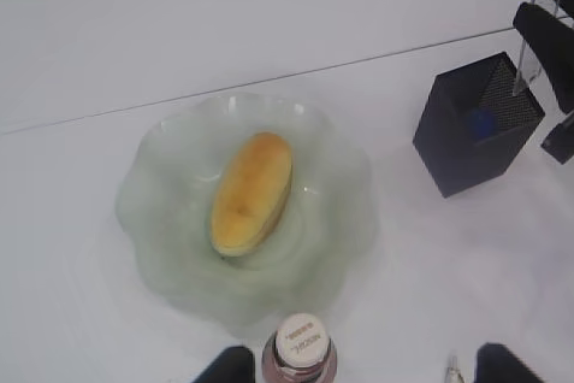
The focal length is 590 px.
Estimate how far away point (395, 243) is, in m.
0.562
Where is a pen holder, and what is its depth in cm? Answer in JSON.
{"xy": [459, 125], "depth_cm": 49.3}
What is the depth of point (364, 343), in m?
0.524
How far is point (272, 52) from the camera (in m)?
0.627
